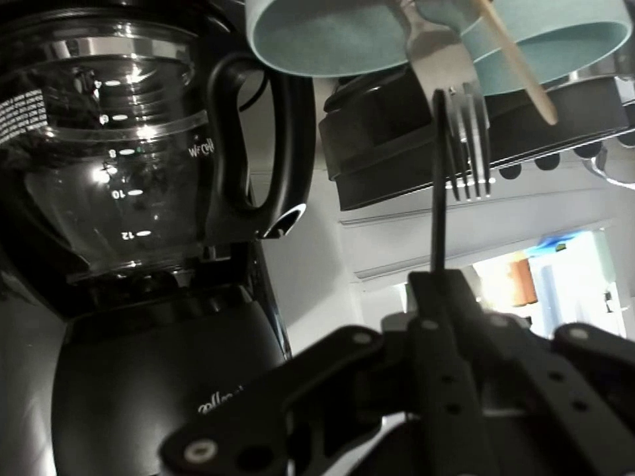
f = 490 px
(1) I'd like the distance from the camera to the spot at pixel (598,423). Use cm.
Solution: That's 7.9 centimetres.
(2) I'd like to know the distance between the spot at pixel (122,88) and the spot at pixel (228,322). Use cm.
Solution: Roughly 13.8 centimetres in a straight line.
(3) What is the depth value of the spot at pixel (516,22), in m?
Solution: Approximately 0.205 metres.
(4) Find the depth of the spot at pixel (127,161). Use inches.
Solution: Somewhere near 10.4 inches.
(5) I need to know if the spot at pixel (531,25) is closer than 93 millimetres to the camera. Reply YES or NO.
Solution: NO
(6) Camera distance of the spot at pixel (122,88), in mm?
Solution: Looks like 263 millimetres.
